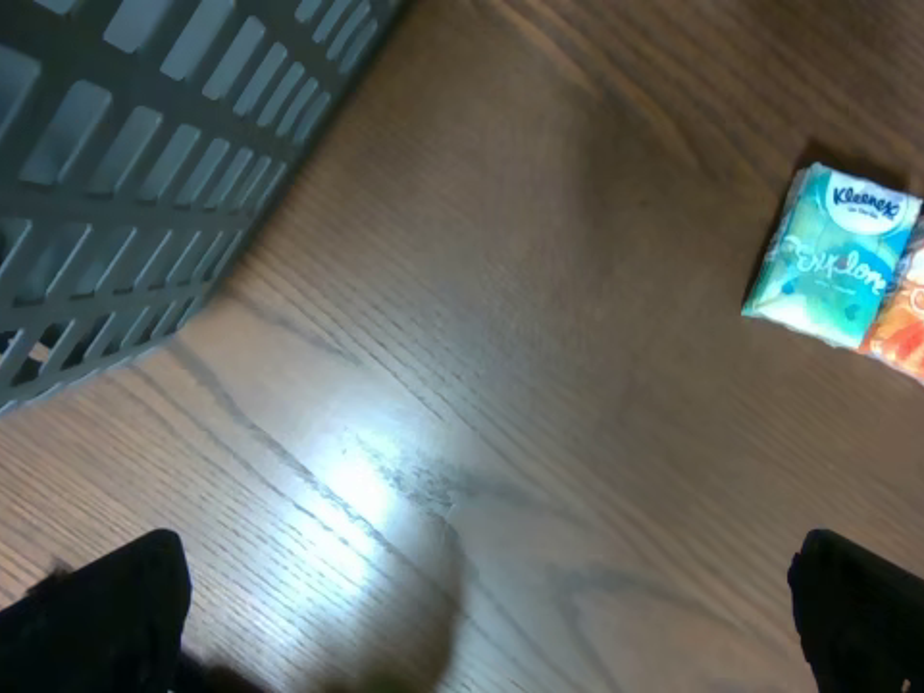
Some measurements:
Side to side, the width of the teal tissue pack is about 5.3 cm.
